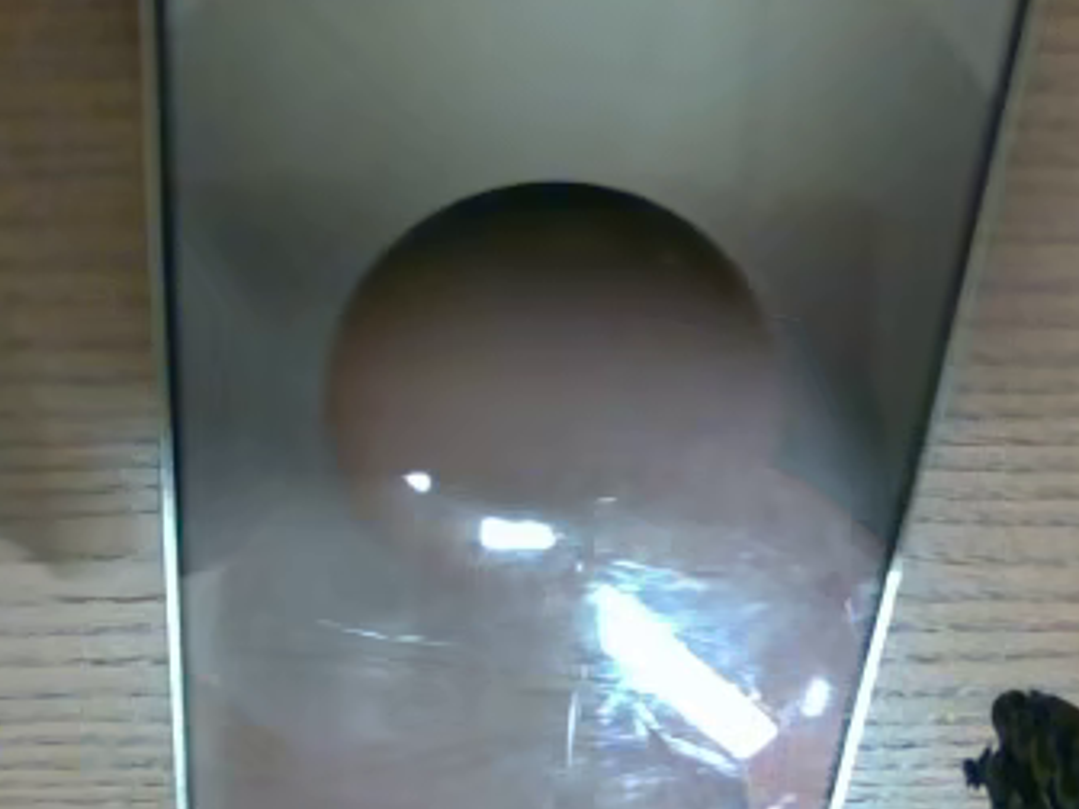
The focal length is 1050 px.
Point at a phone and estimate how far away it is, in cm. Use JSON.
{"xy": [579, 85], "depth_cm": 9.4}
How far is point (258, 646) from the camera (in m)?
0.116
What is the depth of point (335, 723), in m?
0.119
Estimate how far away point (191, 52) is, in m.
0.095
